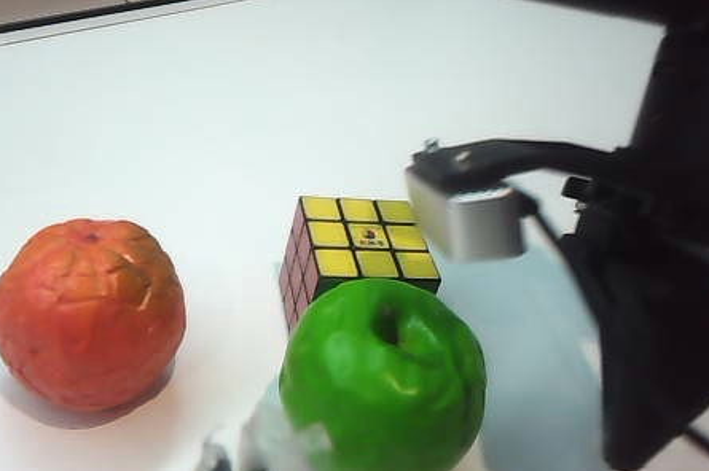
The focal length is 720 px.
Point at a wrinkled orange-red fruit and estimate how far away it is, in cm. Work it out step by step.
Pixel: (86, 307)
Opposite edges: (86, 220), (86, 409)
Span in pixels = 409 − 220 = 189 px
True span ≈ 7.3 cm
Depth = focal length × true span ÷ span in pixels = 720 × 7.3 ÷ 189 = 27.8 cm
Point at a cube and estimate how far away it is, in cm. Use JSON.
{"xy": [344, 239], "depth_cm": 32.9}
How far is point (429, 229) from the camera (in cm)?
23.7
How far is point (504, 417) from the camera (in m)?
0.339
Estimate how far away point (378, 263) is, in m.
0.320
